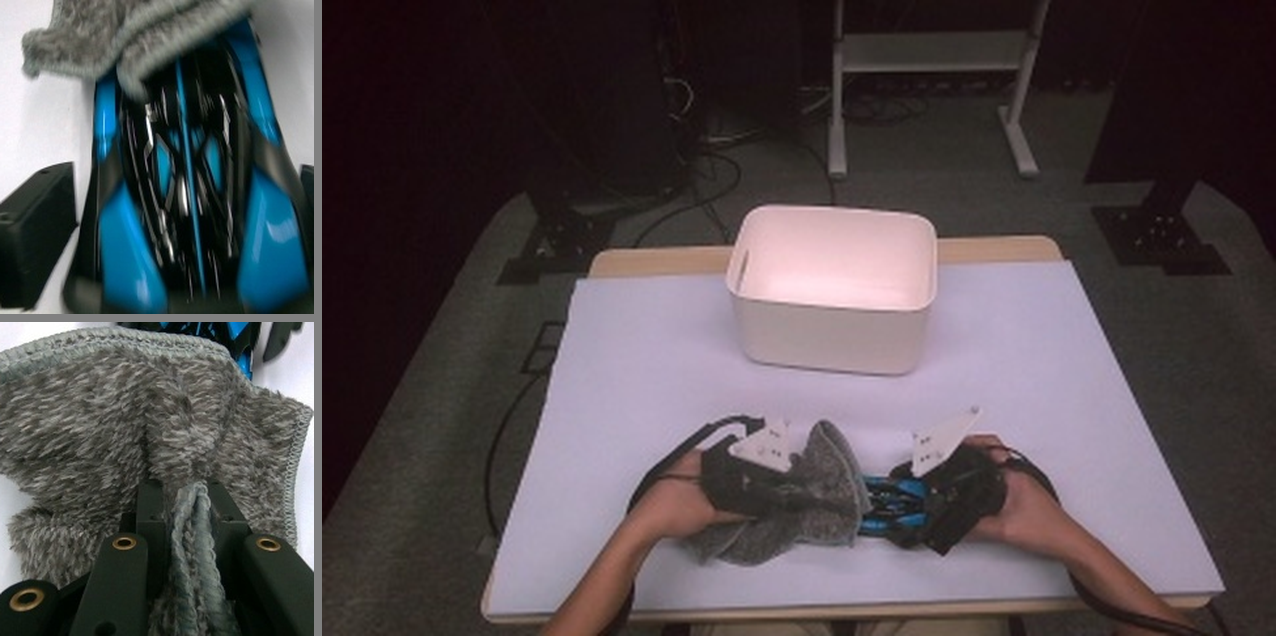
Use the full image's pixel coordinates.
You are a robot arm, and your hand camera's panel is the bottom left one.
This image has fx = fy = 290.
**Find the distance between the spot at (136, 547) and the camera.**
6.9 cm

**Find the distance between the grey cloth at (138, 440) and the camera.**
9.7 cm

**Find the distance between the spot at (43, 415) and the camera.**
8.7 cm

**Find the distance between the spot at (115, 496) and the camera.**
10.3 cm

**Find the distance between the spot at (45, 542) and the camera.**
9.9 cm

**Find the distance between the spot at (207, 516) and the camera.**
8.4 cm

